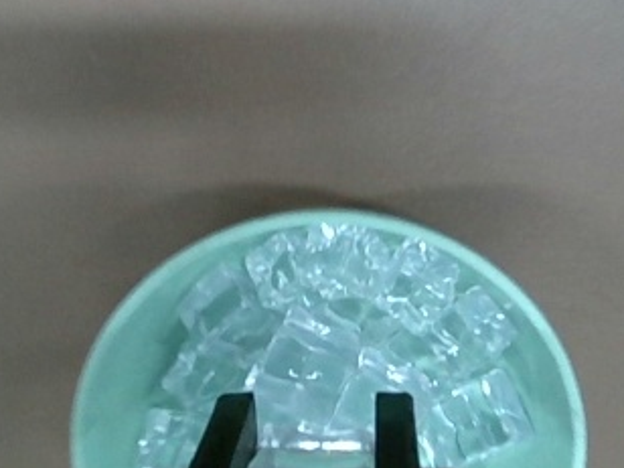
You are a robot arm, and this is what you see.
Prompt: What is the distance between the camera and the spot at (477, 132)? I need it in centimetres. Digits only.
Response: 23.3

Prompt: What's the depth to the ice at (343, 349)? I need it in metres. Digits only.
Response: 0.219

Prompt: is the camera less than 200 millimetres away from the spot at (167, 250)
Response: nope

